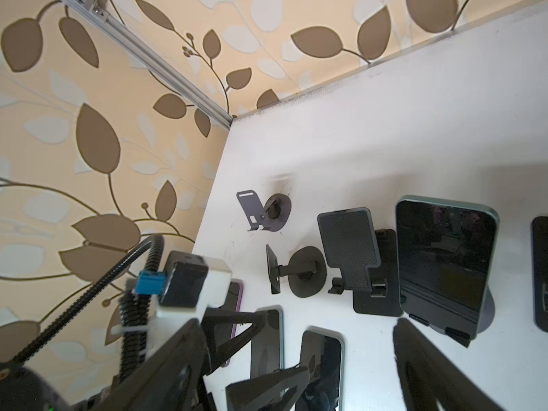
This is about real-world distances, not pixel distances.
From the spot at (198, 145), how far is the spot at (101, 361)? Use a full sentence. Between the spot at (198, 145) and the spot at (101, 361), the distance is 58.7 centimetres.
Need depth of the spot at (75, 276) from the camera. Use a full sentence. The image puts the spot at (75, 276) at a depth of 56.9 centimetres.
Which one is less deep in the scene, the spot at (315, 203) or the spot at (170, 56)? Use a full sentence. Depth-wise, of the spot at (315, 203) and the spot at (170, 56), the nearer is the spot at (315, 203).
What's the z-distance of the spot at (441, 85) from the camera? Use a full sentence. The image puts the spot at (441, 85) at a depth of 36.1 centimetres.
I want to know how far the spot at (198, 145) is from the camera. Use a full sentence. Relative to the camera, the spot at (198, 145) sits at a depth of 79.4 centimetres.
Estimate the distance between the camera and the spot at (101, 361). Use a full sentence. From the lens, the spot at (101, 361) is about 60.1 centimetres away.
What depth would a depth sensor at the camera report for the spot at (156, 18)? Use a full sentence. The spot at (156, 18) lies at roughly 56.8 centimetres from the camera.
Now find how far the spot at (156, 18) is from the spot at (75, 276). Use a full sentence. The straight-line distance between the spot at (75, 276) and the spot at (156, 18) is 58.4 centimetres.
